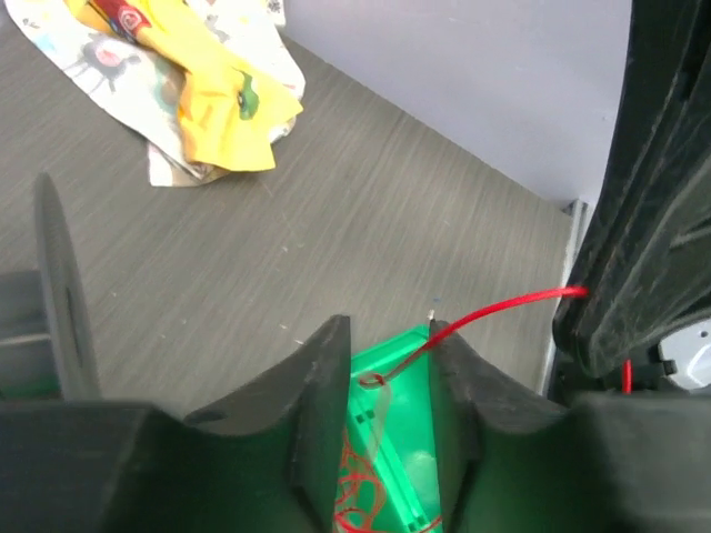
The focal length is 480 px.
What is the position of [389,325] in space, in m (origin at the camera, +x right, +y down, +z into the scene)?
(0.038, 0.064, 0.520)

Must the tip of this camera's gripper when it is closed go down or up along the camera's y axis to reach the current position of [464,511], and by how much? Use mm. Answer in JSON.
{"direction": "down", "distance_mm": 17}

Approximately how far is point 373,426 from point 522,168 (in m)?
0.472

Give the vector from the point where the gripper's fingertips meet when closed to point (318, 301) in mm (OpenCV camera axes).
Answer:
(-48, 18, 358)

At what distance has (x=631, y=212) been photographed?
0.351 feet

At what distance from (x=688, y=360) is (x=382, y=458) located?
0.285 m

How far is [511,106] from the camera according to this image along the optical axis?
24.94 inches

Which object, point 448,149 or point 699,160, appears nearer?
point 699,160

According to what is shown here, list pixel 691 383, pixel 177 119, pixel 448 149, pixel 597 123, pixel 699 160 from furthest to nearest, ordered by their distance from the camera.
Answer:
pixel 448 149 > pixel 597 123 > pixel 177 119 > pixel 691 383 > pixel 699 160

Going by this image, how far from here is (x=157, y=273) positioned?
467 millimetres

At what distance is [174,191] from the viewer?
512mm

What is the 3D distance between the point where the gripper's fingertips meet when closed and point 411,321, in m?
0.389

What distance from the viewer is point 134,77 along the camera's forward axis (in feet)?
1.730

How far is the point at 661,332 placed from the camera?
0.114 metres

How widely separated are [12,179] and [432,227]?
1.433 ft

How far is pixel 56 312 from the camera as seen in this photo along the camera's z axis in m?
0.245

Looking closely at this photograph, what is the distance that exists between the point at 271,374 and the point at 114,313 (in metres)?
0.392

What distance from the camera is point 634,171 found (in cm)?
11.0

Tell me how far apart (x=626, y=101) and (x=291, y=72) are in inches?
22.16

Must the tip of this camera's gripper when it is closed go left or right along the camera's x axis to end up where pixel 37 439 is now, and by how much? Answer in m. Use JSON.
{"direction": "left", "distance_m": 0.032}

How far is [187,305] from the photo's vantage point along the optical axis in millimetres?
462

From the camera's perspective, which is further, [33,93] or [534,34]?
[534,34]

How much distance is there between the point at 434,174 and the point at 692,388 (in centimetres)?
39.0

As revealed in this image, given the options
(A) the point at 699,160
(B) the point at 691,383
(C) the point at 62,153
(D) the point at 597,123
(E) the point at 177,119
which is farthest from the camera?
(D) the point at 597,123

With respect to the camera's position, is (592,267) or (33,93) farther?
(33,93)

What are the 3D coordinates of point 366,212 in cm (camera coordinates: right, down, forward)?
(1.4, -6.5, 58.0)

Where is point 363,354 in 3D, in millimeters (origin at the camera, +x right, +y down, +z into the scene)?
(9, 84, 456)
